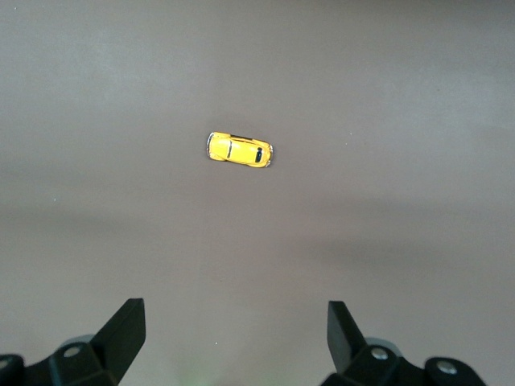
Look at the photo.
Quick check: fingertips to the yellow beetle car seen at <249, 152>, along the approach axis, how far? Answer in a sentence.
I'd say 0.368 m.

